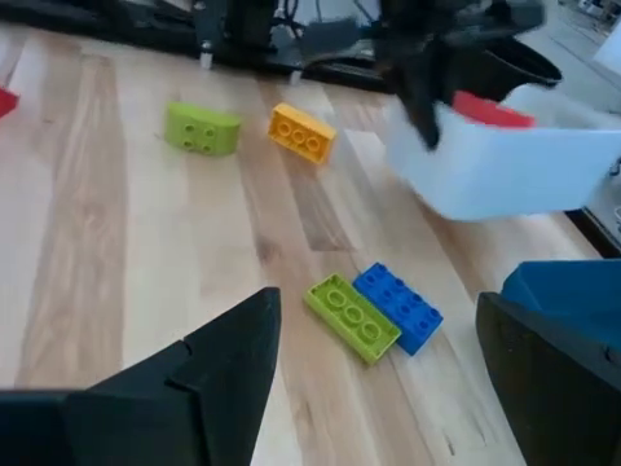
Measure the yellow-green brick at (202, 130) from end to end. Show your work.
Actual span: about 5.8 cm
Opposite edges: (166, 122), (237, 138)
Apparent span = sqrt((237 - 166)^2 + (138 - 122)^2) = 73 px
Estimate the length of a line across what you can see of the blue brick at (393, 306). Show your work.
Actual span: about 6.4 cm
Opposite edges: (360, 276), (429, 338)
Apparent span = sqrt((429 - 360)^2 + (338 - 276)^2) = 93 px
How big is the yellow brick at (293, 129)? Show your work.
Actual span: about 6.4 cm
Opposite edges: (272, 119), (330, 148)
Apparent span = sqrt((330 - 272)^2 + (148 - 119)^2) = 65 px
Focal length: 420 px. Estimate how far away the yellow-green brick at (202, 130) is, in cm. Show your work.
Distance = focal length * actual span / apparent span = 420 * 5.8 / 73 = 33.4 cm
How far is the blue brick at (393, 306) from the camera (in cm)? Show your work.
Distance = focal length * actual span / apparent span = 420 * 6.4 / 93 = 28.9 cm
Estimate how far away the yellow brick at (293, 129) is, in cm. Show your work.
Distance = focal length * actual span / apparent span = 420 * 6.4 / 65 = 41.4 cm
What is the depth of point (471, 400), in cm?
28.6
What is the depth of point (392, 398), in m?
0.27
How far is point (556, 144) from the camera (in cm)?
31.7
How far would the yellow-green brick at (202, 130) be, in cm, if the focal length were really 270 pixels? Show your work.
Distance = focal length * actual span / apparent span = 270 * 5.8 / 73 = 21.5 cm
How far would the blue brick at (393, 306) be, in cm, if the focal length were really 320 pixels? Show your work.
Distance = focal length * actual span / apparent span = 320 * 6.4 / 93 = 22.0 cm
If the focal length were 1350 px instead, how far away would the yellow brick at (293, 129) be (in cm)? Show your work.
Distance = focal length * actual span / apparent span = 1350 * 6.4 / 65 = 132.9 cm
